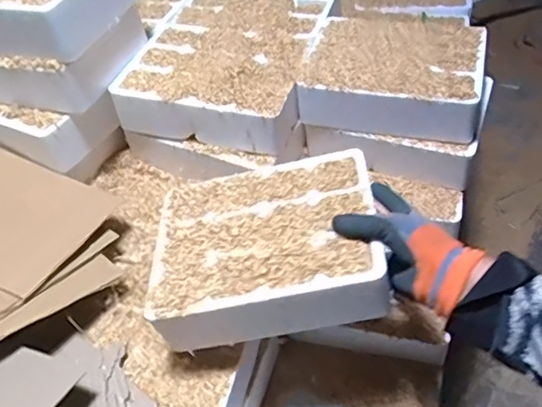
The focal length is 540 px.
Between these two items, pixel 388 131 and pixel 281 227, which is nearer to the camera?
pixel 281 227

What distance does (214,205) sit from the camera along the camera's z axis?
62.4 cm

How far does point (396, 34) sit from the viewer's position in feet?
2.532

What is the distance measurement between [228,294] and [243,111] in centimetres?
25.7

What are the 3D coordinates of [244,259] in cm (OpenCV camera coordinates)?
(-2.6, 5.7, 55.8)

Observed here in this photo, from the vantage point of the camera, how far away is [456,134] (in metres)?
0.696

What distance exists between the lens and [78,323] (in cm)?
67.4

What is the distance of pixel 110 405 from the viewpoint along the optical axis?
0.585 m

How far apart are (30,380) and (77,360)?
0.163ft

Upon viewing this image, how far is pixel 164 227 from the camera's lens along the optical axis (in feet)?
2.054

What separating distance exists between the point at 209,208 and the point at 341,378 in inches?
12.38

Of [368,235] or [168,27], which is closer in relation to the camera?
[368,235]

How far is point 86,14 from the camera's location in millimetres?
667

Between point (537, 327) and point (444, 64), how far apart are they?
0.410m

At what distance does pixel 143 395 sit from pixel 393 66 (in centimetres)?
50.8

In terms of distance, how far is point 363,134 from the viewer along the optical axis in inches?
29.12

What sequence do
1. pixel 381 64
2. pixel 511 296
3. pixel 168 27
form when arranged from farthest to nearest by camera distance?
pixel 168 27
pixel 381 64
pixel 511 296

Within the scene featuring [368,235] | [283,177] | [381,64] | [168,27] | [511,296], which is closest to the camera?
[511,296]

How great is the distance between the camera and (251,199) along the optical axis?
61.5cm

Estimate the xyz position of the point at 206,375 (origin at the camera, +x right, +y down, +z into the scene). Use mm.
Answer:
(-71, 190, 612)

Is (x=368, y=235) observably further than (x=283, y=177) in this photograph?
No

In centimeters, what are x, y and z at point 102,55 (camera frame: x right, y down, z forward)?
(-21.5, -19.0, 71.0)

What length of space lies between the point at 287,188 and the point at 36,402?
1.122ft
